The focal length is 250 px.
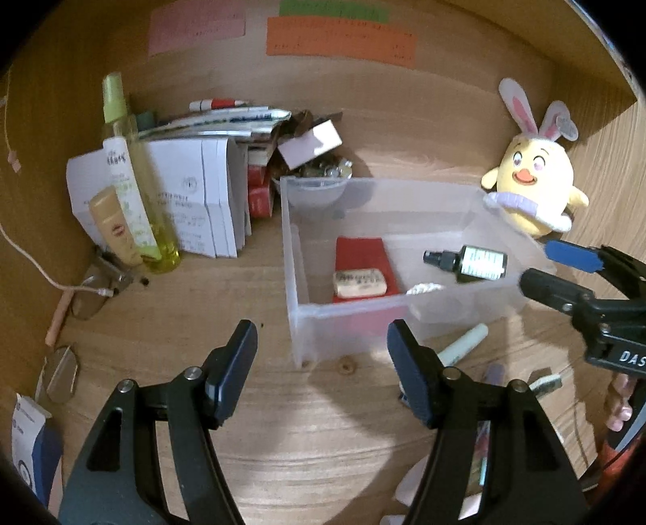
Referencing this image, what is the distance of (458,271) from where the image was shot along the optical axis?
0.224m

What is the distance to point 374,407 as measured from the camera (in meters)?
0.156

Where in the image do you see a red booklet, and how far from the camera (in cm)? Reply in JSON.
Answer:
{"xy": [359, 253], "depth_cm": 26.1}

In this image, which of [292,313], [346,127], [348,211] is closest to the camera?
[292,313]

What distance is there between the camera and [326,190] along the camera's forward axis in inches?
9.95

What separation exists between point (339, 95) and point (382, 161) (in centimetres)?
12.7

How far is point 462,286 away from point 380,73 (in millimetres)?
309

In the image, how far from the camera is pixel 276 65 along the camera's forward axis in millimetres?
253

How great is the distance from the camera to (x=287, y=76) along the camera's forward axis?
0.875 ft

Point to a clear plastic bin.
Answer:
[294, 283]

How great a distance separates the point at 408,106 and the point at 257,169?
247 millimetres

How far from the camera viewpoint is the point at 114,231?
19.5 cm

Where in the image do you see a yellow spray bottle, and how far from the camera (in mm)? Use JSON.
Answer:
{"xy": [137, 190], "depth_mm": 173}

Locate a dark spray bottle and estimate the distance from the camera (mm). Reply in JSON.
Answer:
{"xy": [468, 263], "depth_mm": 216}

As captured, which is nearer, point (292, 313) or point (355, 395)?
point (292, 313)

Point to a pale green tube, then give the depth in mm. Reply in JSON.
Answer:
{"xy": [464, 343], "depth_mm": 175}

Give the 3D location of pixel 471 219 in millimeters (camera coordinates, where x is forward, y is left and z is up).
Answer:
(298, -206, 59)

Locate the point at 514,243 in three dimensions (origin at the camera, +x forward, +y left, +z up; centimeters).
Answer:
(22.2, -22.0, 2.0)

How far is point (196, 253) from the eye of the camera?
0.870 feet

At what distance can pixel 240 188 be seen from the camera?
244mm

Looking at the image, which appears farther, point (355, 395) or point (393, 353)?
point (355, 395)

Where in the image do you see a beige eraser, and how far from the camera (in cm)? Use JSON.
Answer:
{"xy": [359, 283], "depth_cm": 18.8}

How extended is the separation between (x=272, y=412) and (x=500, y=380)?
0.184 meters
